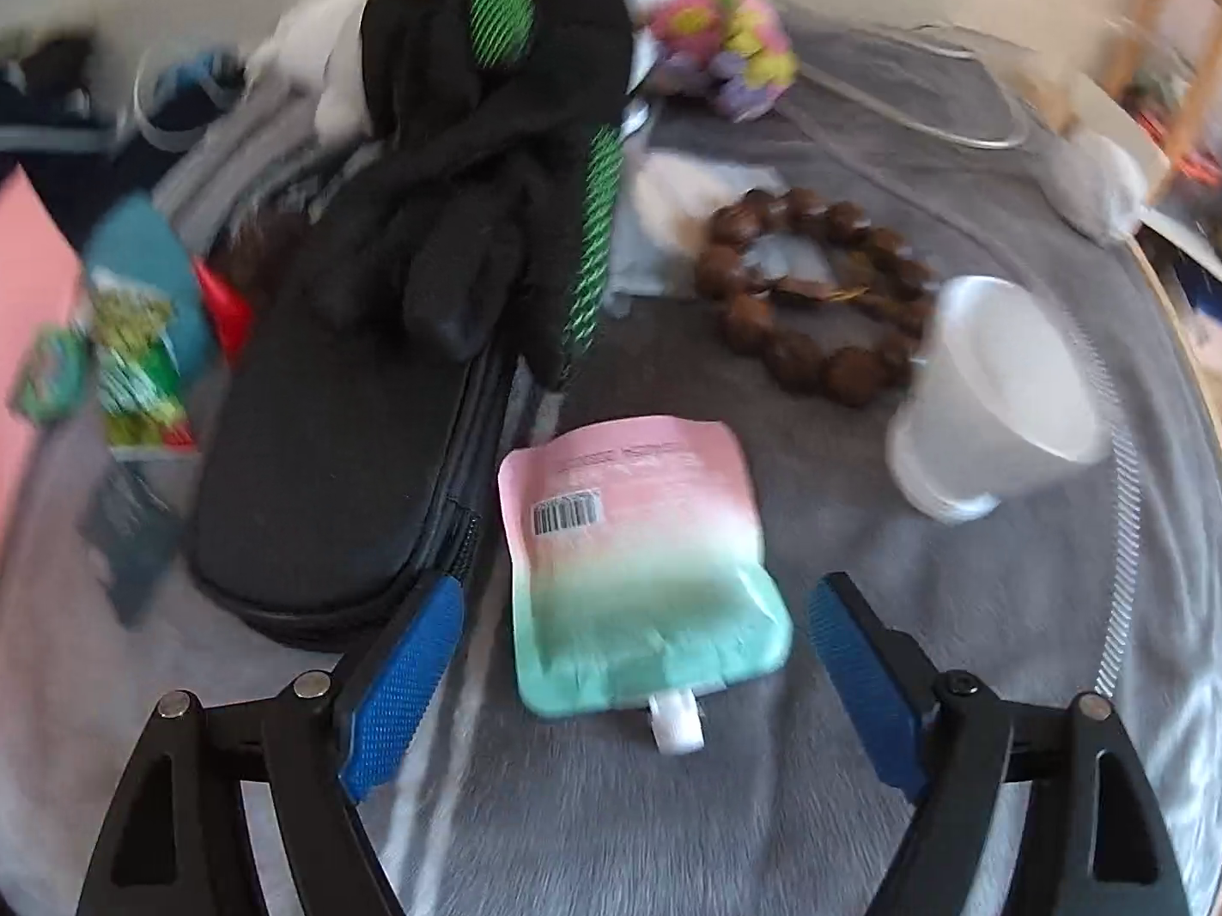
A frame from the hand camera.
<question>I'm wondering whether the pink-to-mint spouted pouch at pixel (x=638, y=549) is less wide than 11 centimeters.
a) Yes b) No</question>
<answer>a</answer>
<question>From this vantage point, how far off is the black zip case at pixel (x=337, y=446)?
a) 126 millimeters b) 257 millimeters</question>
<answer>a</answer>
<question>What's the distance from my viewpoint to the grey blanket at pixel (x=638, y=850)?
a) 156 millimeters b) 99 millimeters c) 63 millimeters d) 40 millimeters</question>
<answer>b</answer>
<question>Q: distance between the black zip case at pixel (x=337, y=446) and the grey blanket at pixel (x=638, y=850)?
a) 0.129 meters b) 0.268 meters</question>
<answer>a</answer>
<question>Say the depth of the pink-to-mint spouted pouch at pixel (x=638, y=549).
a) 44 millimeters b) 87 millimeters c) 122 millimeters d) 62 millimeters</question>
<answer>c</answer>
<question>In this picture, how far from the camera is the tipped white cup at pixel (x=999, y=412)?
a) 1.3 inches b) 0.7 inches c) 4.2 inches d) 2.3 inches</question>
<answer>c</answer>
